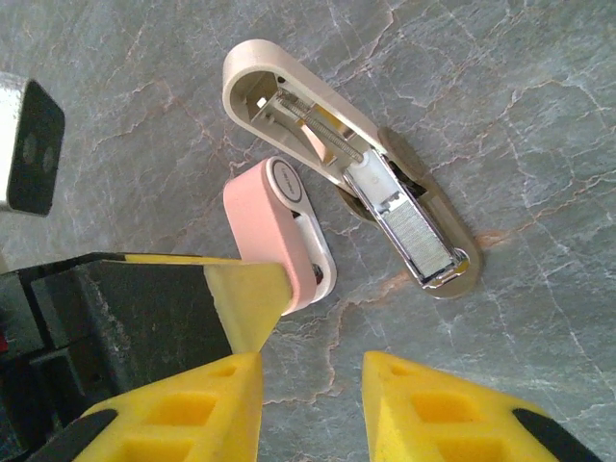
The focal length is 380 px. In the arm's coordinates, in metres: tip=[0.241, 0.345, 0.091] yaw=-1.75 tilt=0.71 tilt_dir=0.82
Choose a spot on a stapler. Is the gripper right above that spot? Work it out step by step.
Stapler: pixel (371, 178)
Where the gripper would land: (418, 300)
Gap right in the picture ≈ -0.011 m
Gap up in the picture ≈ 0.049 m
Picture right, in the arm's axes = (cos(yaw), sin(yaw)) = (cos(-1.75), sin(-1.75)) = (-0.178, -0.984)
Picture up, in the arm's axes = (-sin(yaw), cos(yaw)) = (0.984, -0.178)
Move = gap right · picture right + gap up · picture up = -0.011 · (-0.178, -0.984) + 0.049 · (0.984, -0.178) = (0.050, 0.002) m
Target = tip + move = (0.241, 0.345) + (0.050, 0.002) = (0.291, 0.347) m
Length of the move = √(0.050² + 0.002²) = 0.050 m
Lined up (within 0.02 m)? 0.050 ≥ 0.02, so no
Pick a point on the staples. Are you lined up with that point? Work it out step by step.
Staples: pixel (416, 236)
Where the gripper would land: (418, 300)
Gap right in the picture ≈ 0.005 m
Gap up in the picture ≈ 0.028 m
Picture right, in the arm's axes = (cos(yaw), sin(yaw)) = (cos(-1.75), sin(-1.75)) = (-0.178, -0.984)
Picture up, in the arm's axes = (-sin(yaw), cos(yaw)) = (0.984, -0.178)
Move = gap right · picture right + gap up · picture up = 0.005 · (-0.178, -0.984) + 0.028 · (0.984, -0.178) = (0.027, -0.010) m
Target = tip + move = (0.241, 0.345) + (0.027, -0.010) = (0.268, 0.335) m
Length of the move = √(0.027² + (-0.010)²) = 0.029 m
Lined up (within 0.02 m)? 0.029 ≥ 0.02, so no
